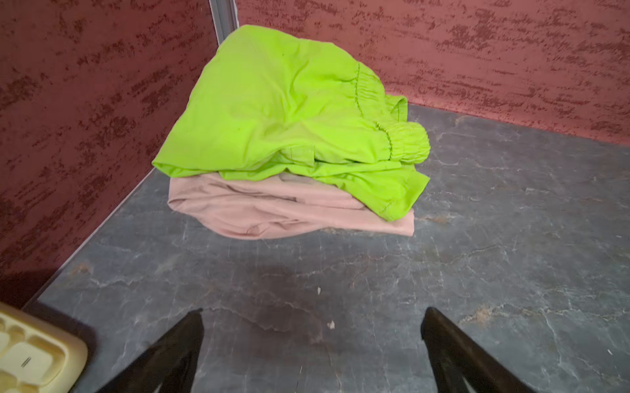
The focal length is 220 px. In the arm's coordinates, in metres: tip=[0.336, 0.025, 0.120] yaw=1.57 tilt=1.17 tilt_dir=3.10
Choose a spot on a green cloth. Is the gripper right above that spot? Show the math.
Green cloth: pixel (289, 107)
Where the gripper would land: (300, 358)
Offset right in the image ~ -0.021 m
Offset up in the image ~ 0.251 m
Image right, in the arm's axes = (cos(yaw), sin(yaw)) = (cos(1.57), sin(1.57)) = (0.001, 1.000)
Image up, in the arm's axes = (-sin(yaw), cos(yaw)) = (-1.000, 0.001)
Move = offset right * image right + offset up * image up = -0.021 * (0.001, 1.000) + 0.251 * (-1.000, 0.001) = (-0.251, -0.021) m
New position = tip + move = (0.336, 0.025) + (-0.251, -0.021) = (0.085, 0.004) m
Distance to move = sqrt((-0.251)**2 + (-0.021)**2) = 0.252 m
Lined up (within 0.02 m)? 0.252 >= 0.02, so no
